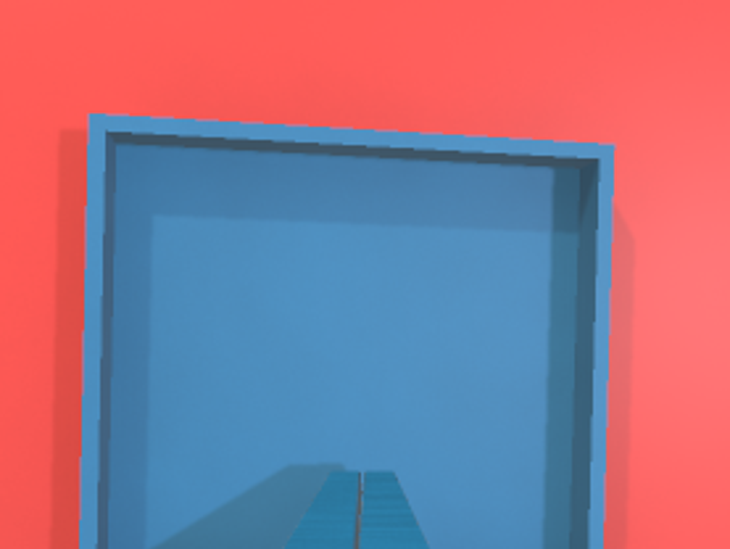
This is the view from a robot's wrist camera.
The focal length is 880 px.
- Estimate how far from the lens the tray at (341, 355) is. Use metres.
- Around 0.176 metres.
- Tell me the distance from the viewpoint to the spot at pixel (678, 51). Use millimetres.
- 190 millimetres.
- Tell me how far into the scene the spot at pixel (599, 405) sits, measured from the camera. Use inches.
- Approximately 6.7 inches.
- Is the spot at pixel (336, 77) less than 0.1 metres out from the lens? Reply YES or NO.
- NO.
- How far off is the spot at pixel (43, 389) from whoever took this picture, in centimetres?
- 17.2 centimetres, roughly.
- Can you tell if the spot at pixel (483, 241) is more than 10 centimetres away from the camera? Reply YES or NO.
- YES.
